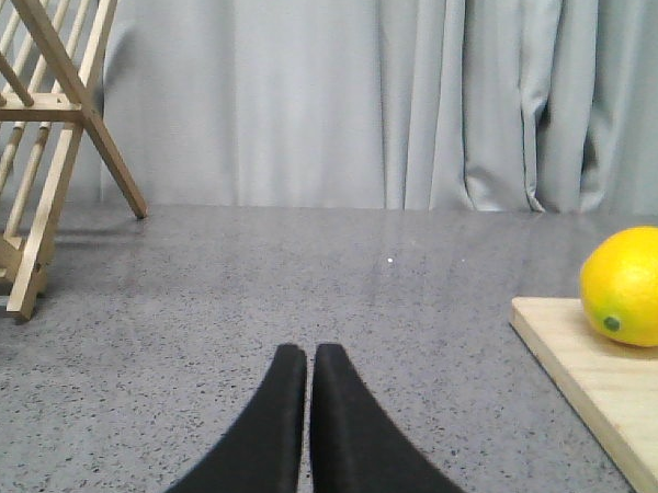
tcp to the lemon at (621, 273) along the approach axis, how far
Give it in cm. Around 18.7 cm.
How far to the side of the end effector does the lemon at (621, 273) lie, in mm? 183 mm right.
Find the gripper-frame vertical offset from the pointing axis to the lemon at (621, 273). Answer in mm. 63 mm down.
